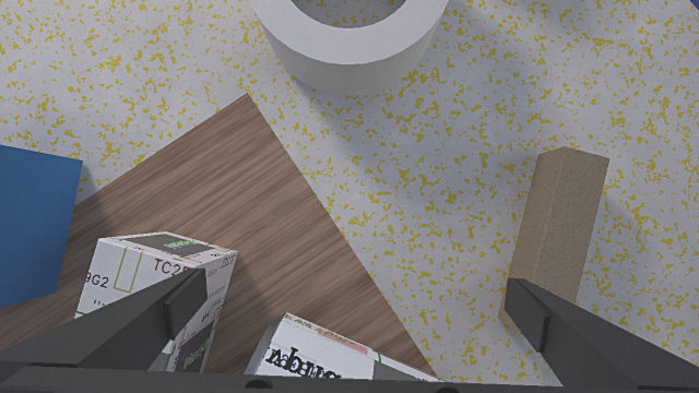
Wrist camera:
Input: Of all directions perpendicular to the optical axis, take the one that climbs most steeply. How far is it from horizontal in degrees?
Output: 3
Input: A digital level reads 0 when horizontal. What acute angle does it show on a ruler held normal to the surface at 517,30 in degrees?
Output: 90
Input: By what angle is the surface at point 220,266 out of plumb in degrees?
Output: 0
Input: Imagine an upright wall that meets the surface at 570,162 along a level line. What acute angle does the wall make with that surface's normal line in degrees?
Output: 0
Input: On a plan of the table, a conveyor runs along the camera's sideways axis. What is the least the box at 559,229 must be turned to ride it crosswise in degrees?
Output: 20
